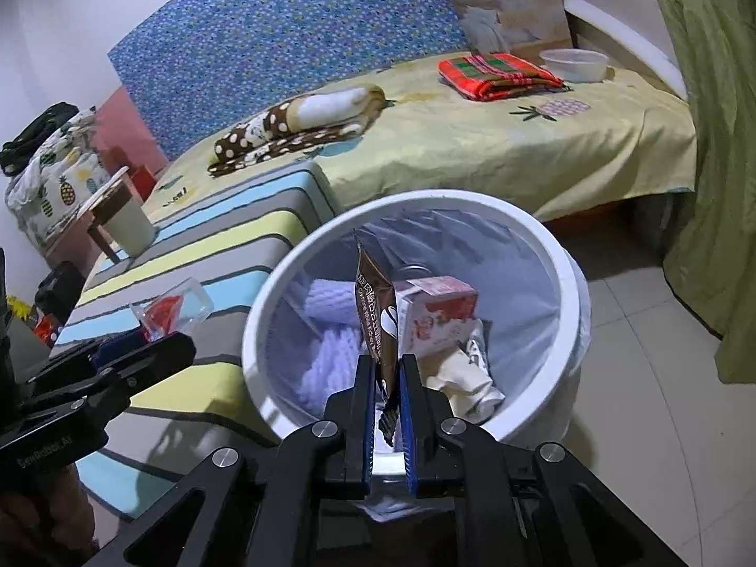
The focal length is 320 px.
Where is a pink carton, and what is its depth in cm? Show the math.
Position in the image: (436, 308)
Edges: (435, 277), (440, 350)
Span in the image = √((440 − 435)² + (350 − 277)²) = 73 px
Real span ≈ 5.8 cm
Distance from the camera = focal length × real span ÷ span in the image = 320 × 5.8 ÷ 73 = 25.4 cm
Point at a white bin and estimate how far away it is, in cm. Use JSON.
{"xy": [474, 238], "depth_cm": 28.2}
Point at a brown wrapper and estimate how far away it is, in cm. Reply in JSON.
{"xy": [373, 289], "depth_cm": 13.9}
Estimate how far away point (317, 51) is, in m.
1.119
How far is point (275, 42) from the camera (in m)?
1.065
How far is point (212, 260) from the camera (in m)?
0.348
